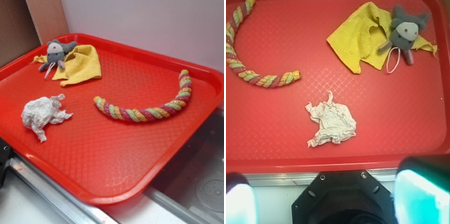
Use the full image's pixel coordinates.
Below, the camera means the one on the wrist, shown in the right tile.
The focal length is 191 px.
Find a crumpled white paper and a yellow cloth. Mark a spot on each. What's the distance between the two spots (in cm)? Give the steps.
Crumpled white paper: pixel (331, 123), depth ≈ 27.6 cm
Yellow cloth: pixel (363, 39), depth ≈ 29.1 cm
Offset in the image plane ≈ 13.9 cm
Depth offset = 29.1 - 27.6 = 1.5 cm
Distance = sqrt(offset in the image plane^2 + depth offset^2) = sqrt(13.9^2 + 1.5^2) = 14.0 cm
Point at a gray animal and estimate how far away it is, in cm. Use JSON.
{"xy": [404, 33], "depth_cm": 27.1}
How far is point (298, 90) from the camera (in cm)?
29.8
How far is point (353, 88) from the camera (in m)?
0.30
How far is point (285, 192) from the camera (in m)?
0.29
